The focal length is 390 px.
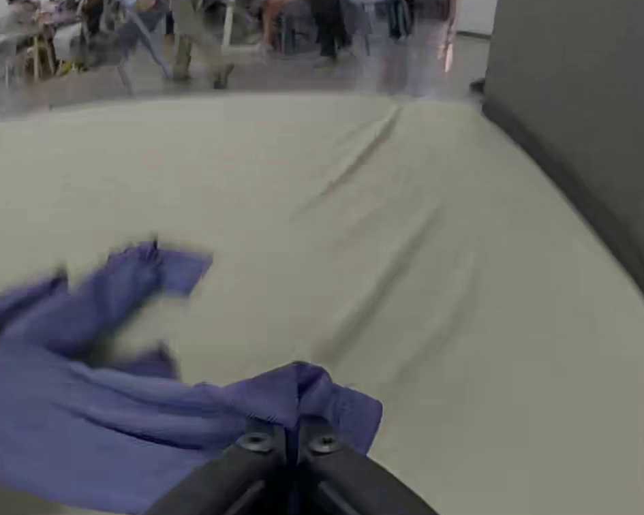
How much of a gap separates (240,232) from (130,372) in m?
0.271

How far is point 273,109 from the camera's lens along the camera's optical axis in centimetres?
100.0

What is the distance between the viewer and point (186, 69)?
11.043ft

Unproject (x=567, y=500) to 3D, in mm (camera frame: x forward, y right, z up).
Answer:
(282, 245, -235)

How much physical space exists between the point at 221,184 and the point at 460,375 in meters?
0.512

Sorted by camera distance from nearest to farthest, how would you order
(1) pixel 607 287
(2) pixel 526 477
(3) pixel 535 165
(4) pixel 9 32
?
(2) pixel 526 477
(1) pixel 607 287
(3) pixel 535 165
(4) pixel 9 32

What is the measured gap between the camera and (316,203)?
0.642 metres

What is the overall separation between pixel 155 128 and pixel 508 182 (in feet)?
2.782

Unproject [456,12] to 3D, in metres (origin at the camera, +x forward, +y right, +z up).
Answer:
(5.853, 2.510, 4.377)

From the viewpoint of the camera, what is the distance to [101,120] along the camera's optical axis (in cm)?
97.4

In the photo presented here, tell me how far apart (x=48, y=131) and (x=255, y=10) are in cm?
368.3

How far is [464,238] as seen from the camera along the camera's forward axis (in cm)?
58.6

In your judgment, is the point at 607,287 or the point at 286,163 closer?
the point at 607,287

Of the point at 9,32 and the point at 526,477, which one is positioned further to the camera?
the point at 9,32

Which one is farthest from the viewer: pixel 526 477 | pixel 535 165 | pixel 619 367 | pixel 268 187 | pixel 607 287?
pixel 535 165

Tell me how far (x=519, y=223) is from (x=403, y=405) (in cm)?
42.0

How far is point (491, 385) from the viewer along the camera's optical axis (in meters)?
0.387

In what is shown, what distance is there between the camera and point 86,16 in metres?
3.238

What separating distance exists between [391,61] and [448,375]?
418.4 cm

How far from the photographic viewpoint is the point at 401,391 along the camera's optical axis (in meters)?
0.382

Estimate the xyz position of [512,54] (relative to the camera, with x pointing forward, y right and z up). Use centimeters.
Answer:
(87.9, 52.6, 54.2)

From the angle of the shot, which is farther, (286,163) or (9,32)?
(9,32)

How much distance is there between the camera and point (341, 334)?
17.09 inches
